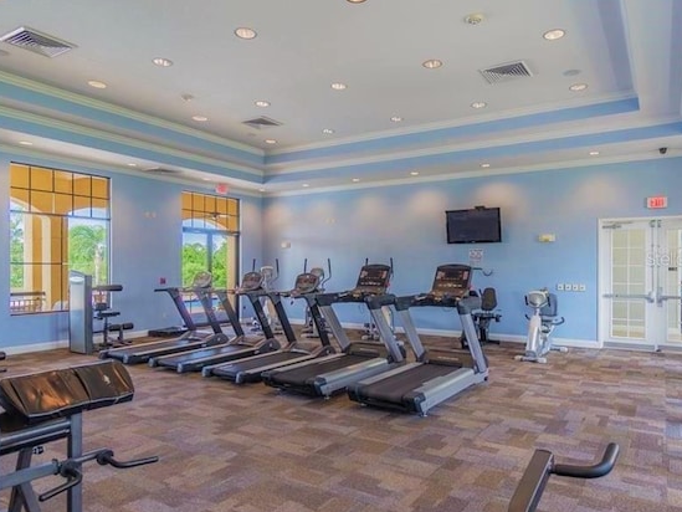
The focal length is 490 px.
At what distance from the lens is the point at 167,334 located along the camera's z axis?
9055 millimetres

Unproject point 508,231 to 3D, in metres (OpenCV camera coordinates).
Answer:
(3.04, -0.44, 8.89)

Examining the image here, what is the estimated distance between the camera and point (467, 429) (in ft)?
14.1

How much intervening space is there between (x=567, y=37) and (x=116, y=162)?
276 inches

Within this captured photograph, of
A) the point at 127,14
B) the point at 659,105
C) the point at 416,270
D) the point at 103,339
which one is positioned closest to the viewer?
the point at 127,14

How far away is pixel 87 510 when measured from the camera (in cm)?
285

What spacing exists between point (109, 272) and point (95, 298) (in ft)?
1.70

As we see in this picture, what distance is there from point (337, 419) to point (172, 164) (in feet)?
19.2

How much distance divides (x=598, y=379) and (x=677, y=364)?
175 centimetres

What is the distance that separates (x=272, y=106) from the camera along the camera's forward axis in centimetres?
710

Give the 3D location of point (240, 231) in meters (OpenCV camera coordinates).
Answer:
(-2.37, -0.57, 11.38)

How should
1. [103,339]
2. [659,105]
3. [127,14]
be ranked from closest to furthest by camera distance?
[127,14] → [659,105] → [103,339]

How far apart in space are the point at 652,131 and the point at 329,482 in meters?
6.57

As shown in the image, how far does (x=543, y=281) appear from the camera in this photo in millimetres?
8555

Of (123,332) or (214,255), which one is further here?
(214,255)

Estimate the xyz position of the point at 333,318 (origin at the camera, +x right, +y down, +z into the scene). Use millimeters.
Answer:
(-107, 873, 6757)

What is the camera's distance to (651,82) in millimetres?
5459

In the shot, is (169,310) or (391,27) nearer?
(391,27)

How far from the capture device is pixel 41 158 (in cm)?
768

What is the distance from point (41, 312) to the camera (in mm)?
7807

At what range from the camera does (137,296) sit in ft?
29.7

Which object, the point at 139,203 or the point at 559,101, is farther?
the point at 139,203

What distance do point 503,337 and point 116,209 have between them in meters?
7.40
